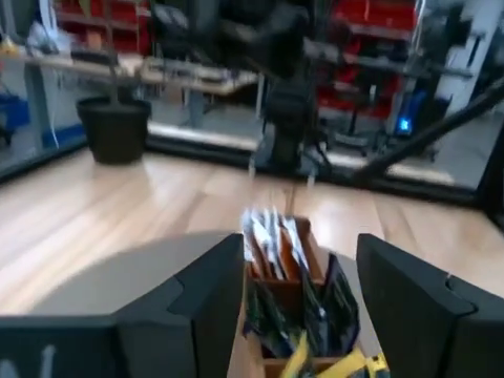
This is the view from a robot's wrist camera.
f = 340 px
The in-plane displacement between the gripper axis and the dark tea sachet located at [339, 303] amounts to one inch right and four inches down.
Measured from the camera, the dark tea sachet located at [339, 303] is ten inches away.
